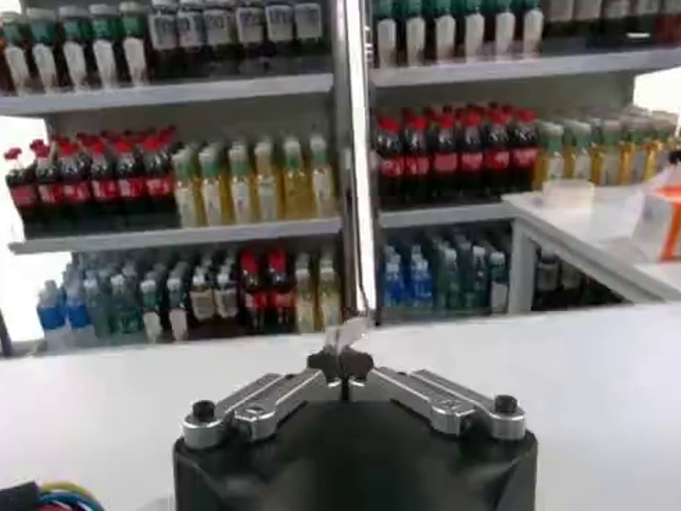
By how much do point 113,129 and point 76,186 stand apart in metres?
0.344

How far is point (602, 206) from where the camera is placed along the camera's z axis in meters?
0.935

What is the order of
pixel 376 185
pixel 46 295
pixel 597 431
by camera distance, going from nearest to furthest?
pixel 597 431 < pixel 376 185 < pixel 46 295

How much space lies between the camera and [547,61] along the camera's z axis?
1147 mm

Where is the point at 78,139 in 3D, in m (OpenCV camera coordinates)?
(-0.758, -0.334, 1.304)

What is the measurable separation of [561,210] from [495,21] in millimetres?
535

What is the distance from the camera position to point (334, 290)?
4.252 ft

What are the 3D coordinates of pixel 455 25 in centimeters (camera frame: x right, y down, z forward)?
(28.5, -57.0, 115.4)

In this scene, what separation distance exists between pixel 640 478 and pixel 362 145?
2.848ft

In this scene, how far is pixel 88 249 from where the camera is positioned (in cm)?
118.6

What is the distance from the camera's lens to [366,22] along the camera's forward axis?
1013 millimetres

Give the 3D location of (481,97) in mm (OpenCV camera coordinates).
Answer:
(441, -491, 1450)

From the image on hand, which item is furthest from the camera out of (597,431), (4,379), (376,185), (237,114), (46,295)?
(237,114)

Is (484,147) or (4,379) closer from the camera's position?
(4,379)

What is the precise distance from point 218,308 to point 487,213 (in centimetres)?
77.9

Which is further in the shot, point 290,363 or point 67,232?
point 67,232

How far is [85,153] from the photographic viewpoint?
1194 millimetres

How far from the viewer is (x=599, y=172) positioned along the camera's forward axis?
1246 mm

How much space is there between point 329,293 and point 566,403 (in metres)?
0.945

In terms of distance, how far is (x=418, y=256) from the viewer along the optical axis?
1.339 metres

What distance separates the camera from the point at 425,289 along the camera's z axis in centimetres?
128.2

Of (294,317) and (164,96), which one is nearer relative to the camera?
(164,96)

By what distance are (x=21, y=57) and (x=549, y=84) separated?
1.507m
